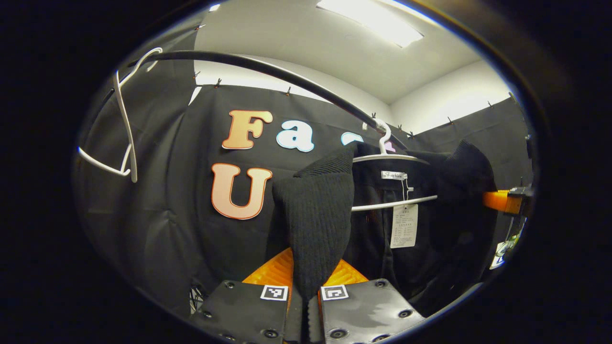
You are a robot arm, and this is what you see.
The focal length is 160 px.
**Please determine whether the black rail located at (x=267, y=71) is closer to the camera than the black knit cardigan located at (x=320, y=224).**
No.

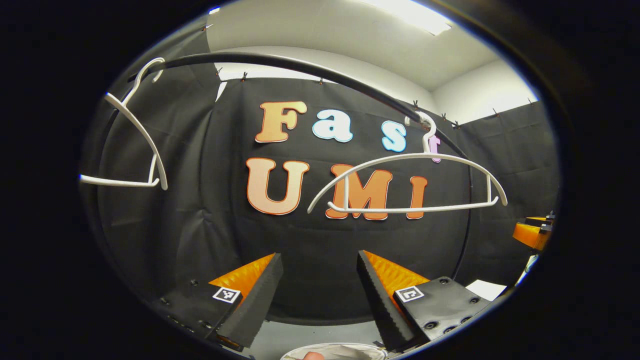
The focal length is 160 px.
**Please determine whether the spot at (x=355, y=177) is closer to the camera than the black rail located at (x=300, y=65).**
No.

